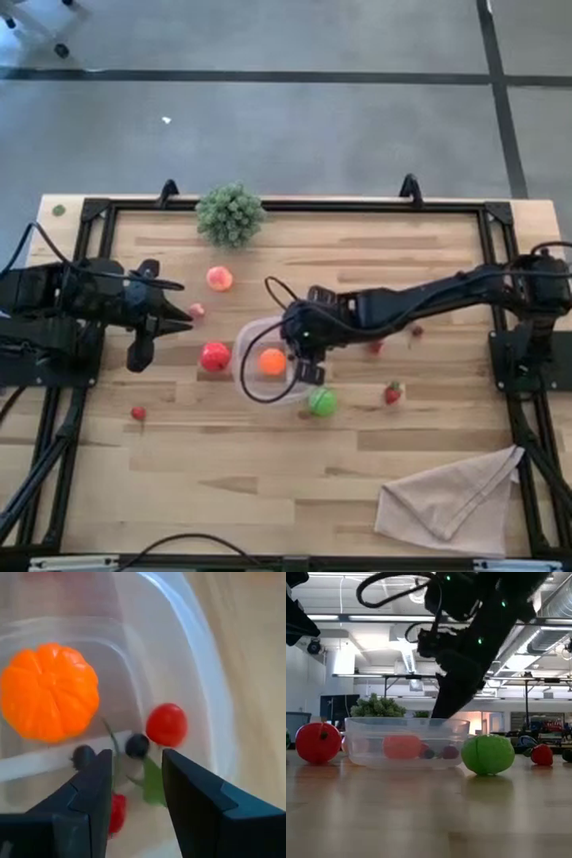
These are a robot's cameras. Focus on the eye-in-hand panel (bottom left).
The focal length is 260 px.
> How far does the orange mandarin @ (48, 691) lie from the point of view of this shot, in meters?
0.127 m.
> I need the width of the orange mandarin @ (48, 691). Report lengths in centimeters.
5.0 cm.
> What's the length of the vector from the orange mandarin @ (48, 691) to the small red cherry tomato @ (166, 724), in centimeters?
7.1 cm.
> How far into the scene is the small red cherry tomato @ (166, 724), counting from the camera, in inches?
6.1 in.
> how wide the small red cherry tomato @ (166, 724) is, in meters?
0.025 m.
